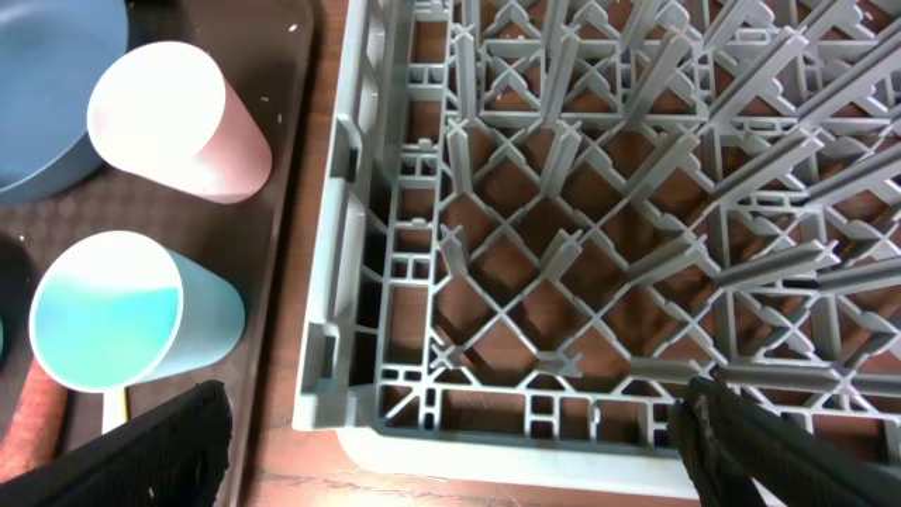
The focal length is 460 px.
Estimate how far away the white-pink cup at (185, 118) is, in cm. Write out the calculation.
Real size ~ 7.4 cm
Edges: (162, 183), (209, 56)
Size in the image = sqrt((209 - 162)**2 + (183 - 56)**2) = 135 px
Distance from the camera = focal length * real size / size in the image = 460 * 7.4 / 135 = 25.2 cm
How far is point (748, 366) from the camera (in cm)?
23.9
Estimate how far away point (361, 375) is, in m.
0.268
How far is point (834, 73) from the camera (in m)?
0.288
